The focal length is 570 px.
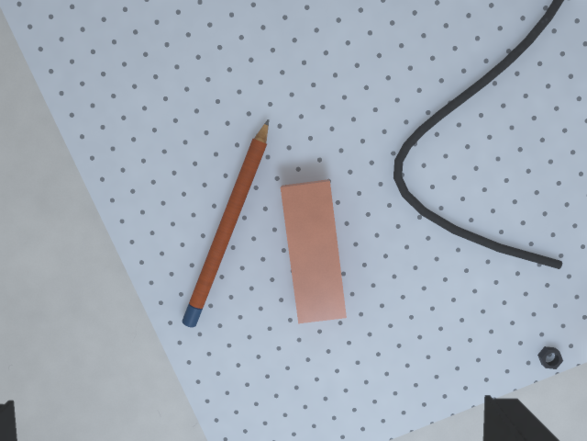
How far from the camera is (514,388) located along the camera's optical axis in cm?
38.8

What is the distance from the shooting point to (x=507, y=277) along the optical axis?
37.8 cm

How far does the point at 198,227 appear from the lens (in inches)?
14.89

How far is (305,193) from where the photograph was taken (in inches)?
13.91

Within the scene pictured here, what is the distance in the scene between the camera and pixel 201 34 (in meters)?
0.362

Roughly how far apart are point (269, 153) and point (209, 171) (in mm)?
41

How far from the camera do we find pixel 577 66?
36.0cm

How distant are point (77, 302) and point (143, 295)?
0.047 meters

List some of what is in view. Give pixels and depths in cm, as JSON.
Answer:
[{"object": "block", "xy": [314, 251], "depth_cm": 35.8}, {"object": "nut", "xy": [554, 362], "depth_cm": 38.2}, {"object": "pen", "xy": [226, 227], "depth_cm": 36.8}]

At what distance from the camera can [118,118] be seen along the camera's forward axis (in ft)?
1.215

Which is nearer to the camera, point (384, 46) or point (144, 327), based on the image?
point (384, 46)

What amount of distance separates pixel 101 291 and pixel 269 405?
140 mm

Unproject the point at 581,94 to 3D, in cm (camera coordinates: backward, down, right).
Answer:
(-36.2, -8.1, 18.5)

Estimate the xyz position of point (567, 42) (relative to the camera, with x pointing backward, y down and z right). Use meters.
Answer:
(-0.359, -0.112, 0.173)

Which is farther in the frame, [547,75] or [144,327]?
[144,327]

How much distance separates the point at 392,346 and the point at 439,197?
106 millimetres

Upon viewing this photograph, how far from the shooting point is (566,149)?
36.7 cm
